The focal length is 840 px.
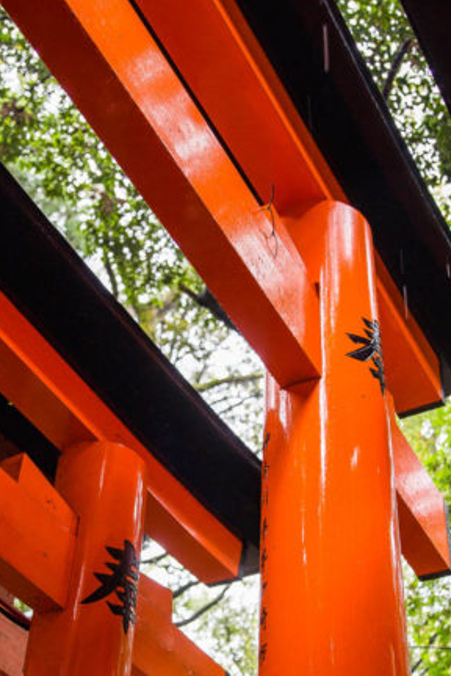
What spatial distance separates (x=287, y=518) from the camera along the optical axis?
9.32 ft

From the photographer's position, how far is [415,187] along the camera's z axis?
4293 mm

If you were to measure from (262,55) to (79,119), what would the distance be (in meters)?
4.49

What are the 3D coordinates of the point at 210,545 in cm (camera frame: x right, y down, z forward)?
(-9, 126, 500)

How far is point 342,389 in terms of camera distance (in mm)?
3167

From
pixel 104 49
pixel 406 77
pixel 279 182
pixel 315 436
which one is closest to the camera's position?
pixel 104 49

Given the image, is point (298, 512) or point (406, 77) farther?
point (406, 77)

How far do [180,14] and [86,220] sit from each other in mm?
5513

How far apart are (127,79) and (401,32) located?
582 cm

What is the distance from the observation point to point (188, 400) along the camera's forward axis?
4.65m

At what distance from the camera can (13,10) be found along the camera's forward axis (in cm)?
242

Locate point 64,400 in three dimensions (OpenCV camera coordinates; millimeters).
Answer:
(-811, 319, 4210)

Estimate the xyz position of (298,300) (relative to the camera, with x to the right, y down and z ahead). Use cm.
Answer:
(28, -13, 333)

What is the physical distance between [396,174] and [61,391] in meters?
1.95

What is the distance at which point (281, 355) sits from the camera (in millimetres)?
3189

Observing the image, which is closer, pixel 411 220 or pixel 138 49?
pixel 138 49

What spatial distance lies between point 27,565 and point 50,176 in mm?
5161

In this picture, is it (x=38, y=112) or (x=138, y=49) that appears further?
(x=38, y=112)

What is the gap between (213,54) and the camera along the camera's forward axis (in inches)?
136

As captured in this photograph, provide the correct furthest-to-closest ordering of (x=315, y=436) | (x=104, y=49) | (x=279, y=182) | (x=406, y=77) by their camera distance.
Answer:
(x=406, y=77), (x=279, y=182), (x=315, y=436), (x=104, y=49)

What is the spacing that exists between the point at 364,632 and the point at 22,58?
7.16 meters

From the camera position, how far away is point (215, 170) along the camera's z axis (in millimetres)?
3008

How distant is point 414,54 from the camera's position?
26.6ft
